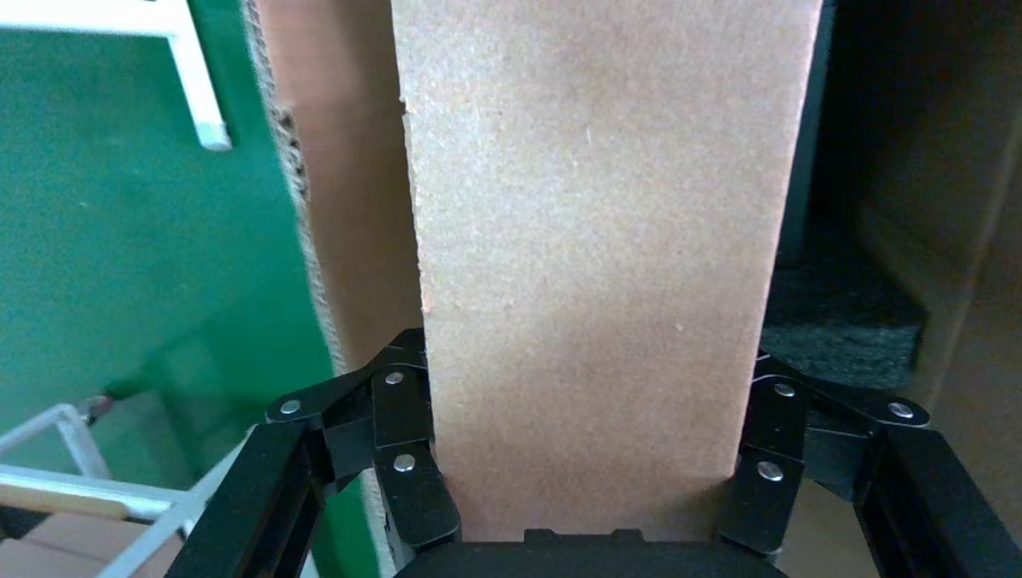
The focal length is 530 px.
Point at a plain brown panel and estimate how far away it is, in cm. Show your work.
Location: (589, 265)
Endpoints: (421, 269), (771, 269)
Span in the image = 771 - 421 = 350 px
Actual span ≈ 5.6 cm
Distance from the camera = focal length * actual span / span in the image = 530 * 5.6 / 350 = 8.5 cm
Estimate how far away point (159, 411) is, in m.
1.323
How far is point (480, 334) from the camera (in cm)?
9.0
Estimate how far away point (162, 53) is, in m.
0.801
